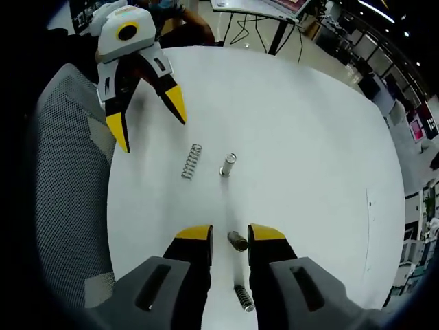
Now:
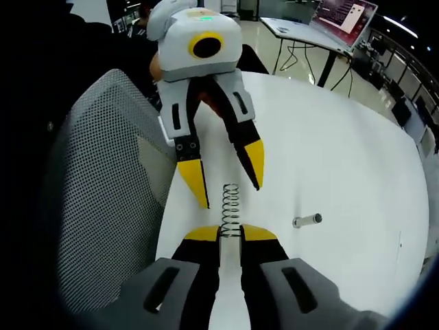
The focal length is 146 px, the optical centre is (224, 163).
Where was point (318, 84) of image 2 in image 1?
[269, 52]
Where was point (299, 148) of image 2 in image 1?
[230, 103]
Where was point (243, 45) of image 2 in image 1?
[194, 24]
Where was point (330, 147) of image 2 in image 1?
[267, 101]
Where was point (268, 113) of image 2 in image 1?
[202, 78]
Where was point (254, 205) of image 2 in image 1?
[184, 157]
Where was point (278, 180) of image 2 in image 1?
[208, 133]
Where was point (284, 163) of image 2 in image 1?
[214, 118]
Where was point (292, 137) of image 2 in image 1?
[224, 95]
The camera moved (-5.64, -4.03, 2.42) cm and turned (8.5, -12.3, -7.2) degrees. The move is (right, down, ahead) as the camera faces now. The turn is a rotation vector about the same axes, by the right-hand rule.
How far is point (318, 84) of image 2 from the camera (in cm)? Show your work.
Match in image 1: (269, 52)
Lens distortion: too large to triangulate
Depth ≈ 56.6 cm
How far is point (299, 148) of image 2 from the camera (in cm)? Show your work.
Match in image 1: (230, 103)
Lens distortion: too large to triangulate
Depth ≈ 24.1 cm
